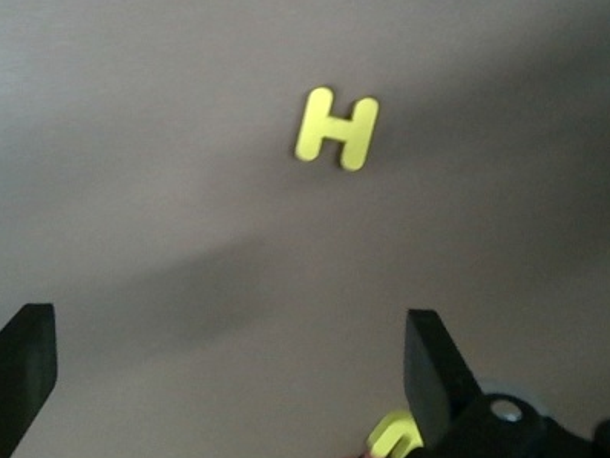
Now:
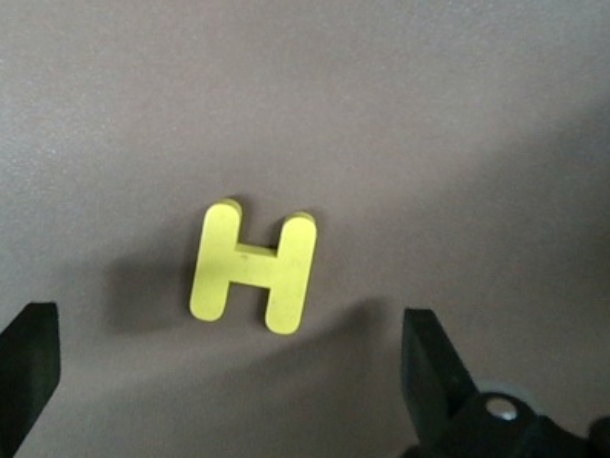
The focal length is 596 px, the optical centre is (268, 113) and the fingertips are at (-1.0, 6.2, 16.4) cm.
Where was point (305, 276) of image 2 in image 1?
[369, 135]
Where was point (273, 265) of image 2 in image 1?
[349, 127]
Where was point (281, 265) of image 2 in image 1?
[354, 128]
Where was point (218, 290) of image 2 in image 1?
[315, 141]
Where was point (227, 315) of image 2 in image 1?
[320, 156]
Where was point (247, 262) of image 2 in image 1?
[333, 125]
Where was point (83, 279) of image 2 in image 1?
[227, 137]
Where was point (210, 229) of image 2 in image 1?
[311, 105]
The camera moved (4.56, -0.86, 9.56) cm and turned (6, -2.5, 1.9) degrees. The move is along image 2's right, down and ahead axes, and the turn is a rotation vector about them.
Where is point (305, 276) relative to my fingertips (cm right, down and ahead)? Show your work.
Match in image 1: (369, 135)
Lens distortion: small
With the camera's turn undone = (369, 135) rotated by (-6, 2.5, -1.9) degrees = (399, 195)
Shift in x = 399 − 305 = 94 px
Pixels from centre = 399 − 268 = 131 px
Depth = (focal length × move right − pixels from centre × move ahead) / shift = (596 × 4.56 − 131 × 9.56) / 94 = (2717.76 − 1252.36) / 94 = 1465.4 / 94 = 15.6 cm
Right of the camera = (x − centre x) × depth / focal length = (305 − 268) × 15.6 / 596 = 1.0 cm
Down from the camera = (y − centre y) × depth / focal length = (276 − 113) × 15.6 / 596 = 4.3 cm
Offset = (right, down, depth) − fingertips = (1.0, 4.3, 15.6) − (-1.0, 6.2, 16.4) = (2.0, -1.9, -0.8) cm
Is that point where the fingertips would close? no
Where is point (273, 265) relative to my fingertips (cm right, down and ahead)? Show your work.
Match in image 1: (349, 127)
Lens distortion: small
With the camera's turn undone = (349, 127) rotated by (-6, 2.5, -1.9) degrees = (378, 187)
Shift in x = 378 − 273 = 105 px
Pixels from centre = 378 − 268 = 110 px
Depth = (focal length × move right − pixels from centre × move ahead) / shift = (596 × 4.56 − 110 × 9.56) / 105 = (2717.76 − 1051.6) / 105 = 1666.16 / 105 = 15.9 cm
Right of the camera = (x − centre x) × depth / focal length = (273 − 268) × 15.9 / 596 = 0.1 cm
Down from the camera = (y − centre y) × depth / focal length = (265 − 113) × 15.9 / 596 = 4.1 cm
Offset = (right, down, depth) − fingertips = (0.1, 4.1, 15.9) − (-1.0, 6.2, 16.4) = (1.1, -2.1, -0.5) cm
Is that point where the fingertips would close? no
